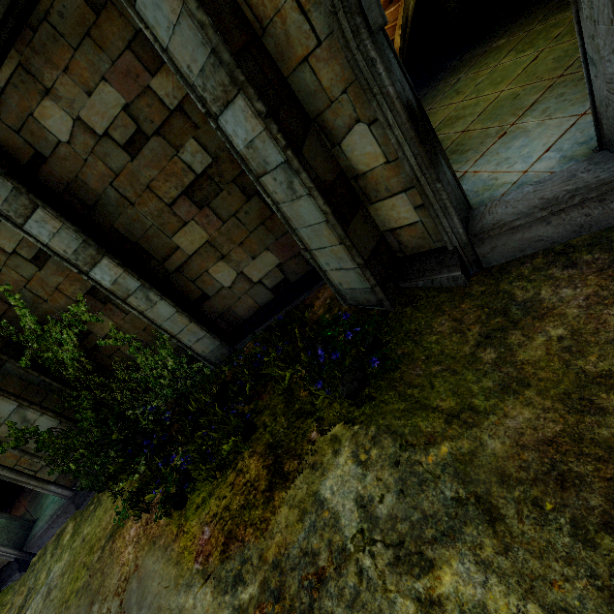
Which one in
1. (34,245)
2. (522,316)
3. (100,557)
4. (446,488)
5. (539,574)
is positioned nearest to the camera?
(539,574)

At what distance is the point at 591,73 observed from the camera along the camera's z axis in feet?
9.97

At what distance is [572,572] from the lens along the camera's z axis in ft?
6.71

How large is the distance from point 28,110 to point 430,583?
771 cm

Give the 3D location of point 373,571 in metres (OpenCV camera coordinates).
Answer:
(0.56, 2.25, 2.63)

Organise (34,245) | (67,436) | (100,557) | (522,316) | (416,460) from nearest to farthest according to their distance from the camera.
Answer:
1. (416,460)
2. (522,316)
3. (100,557)
4. (34,245)
5. (67,436)

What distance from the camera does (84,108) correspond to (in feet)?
15.7

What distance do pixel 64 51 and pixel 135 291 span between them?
3664 mm

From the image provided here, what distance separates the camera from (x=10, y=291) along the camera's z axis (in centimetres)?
636

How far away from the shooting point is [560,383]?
2779 mm

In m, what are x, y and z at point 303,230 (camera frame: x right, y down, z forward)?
(-0.05, -1.06, 4.29)

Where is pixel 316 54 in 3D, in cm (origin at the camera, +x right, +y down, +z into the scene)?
(9, -254, 312)

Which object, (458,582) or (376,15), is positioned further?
(376,15)

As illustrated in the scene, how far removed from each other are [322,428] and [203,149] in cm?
471

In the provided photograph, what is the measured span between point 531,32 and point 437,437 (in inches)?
370

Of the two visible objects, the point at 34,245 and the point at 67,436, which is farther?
the point at 67,436

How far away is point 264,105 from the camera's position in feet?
10.3

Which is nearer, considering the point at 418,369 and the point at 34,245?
the point at 418,369

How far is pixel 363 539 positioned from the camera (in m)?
2.83

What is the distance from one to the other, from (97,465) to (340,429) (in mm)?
6262

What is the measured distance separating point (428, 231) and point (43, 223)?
19.9ft

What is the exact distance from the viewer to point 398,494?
2.89 m

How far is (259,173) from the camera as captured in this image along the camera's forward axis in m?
3.95
